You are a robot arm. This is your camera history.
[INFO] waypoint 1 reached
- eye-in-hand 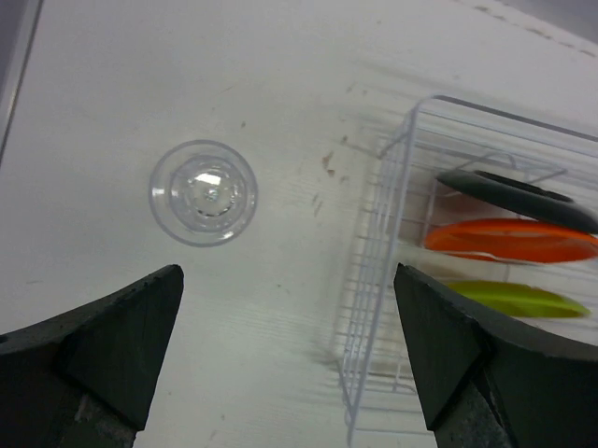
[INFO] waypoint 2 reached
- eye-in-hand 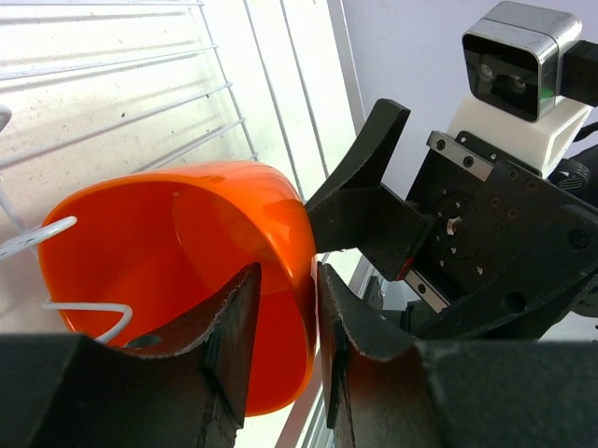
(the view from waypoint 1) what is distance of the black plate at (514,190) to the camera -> about 11.6 inches
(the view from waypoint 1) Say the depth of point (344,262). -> about 15.7 inches
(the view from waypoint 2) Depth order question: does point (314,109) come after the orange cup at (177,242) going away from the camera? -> yes
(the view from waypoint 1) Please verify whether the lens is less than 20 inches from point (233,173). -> yes
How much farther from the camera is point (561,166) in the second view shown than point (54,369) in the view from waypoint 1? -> 4.8 inches
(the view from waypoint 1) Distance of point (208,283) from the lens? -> about 14.8 inches
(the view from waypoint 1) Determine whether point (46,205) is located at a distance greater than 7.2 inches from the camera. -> yes
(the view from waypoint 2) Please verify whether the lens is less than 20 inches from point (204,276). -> yes
